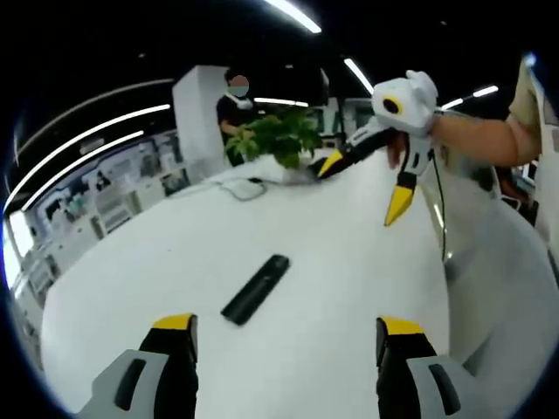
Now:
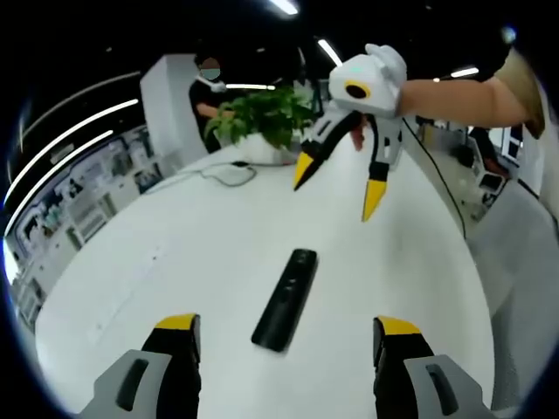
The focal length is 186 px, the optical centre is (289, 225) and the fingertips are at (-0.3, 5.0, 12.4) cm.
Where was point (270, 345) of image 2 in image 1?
[233, 320]
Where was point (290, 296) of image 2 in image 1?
[259, 289]
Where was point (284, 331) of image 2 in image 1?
[247, 313]
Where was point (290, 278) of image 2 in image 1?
[265, 275]
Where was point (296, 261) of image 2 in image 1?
[272, 264]
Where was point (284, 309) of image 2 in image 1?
[253, 298]
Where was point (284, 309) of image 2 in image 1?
[252, 297]
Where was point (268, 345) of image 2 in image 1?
[232, 319]
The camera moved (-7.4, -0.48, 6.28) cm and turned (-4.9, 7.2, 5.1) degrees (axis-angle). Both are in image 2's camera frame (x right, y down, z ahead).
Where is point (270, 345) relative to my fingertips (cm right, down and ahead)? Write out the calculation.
Same point in image 1: (233, 320)
Lens distortion: too large to triangulate
Estimated depth ≈ 16.4 cm
Right of the camera ≈ -2.0 cm
Down from the camera ≈ 12.5 cm
Offset = (right, down, depth) - fingertips = (-2.0, 12.5, 16.4) - (-0.3, 5.0, 12.4) = (-1.7, 7.5, 4.0) cm
Between the fingers? no
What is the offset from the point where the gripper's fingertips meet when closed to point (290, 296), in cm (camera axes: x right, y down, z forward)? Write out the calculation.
Same point in image 1: (259, 289)
Lens distortion: small
Without the rotation = (259, 289) rotated by (4.9, -7.2, -5.1) degrees = (241, 277)
Shift in x = 241 - 290 = -49 px
Pixels from centre = 241 - 289 = -48 px
Depth = (focal length * move right - pixels from centre * move ahead) / shift = (186 * (-7.4) - (-48) * 6.28) / (-49) = (-1376.4 - (-301.44)) / (-49) = -1074.96 / (-49) = 21.9 cm
Right of the camera ≈ 0.2 cm
Down from the camera ≈ 8.9 cm
Offset = (right, down, depth) - fingertips = (0.2, 8.9, 21.9) - (-0.3, 5.0, 12.4) = (0.5, 3.9, 9.5) cm
Between the fingers? no
